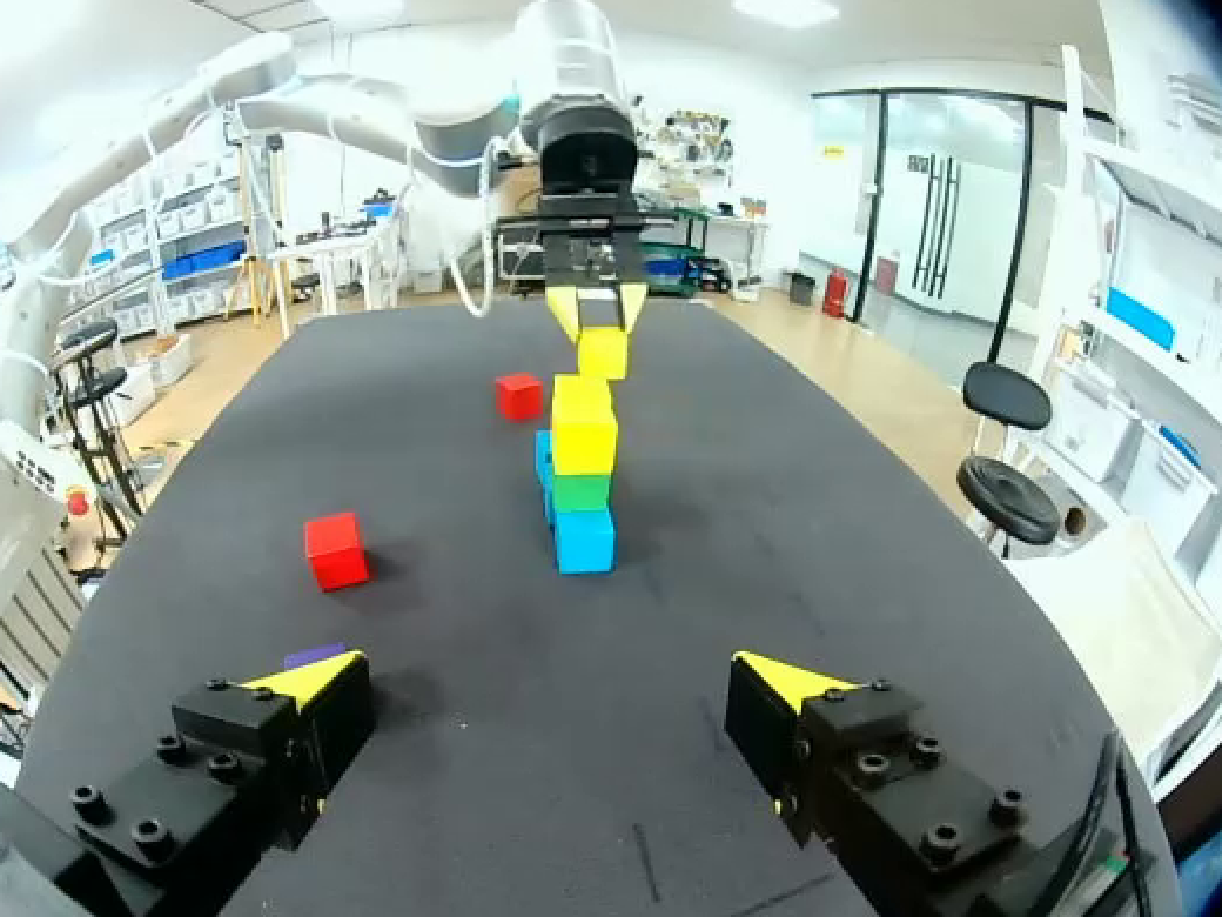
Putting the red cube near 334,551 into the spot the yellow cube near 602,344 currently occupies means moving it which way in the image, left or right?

right

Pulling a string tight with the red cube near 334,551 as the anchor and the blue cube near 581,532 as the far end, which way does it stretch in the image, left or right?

right

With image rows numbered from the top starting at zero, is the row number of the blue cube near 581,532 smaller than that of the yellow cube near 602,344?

no

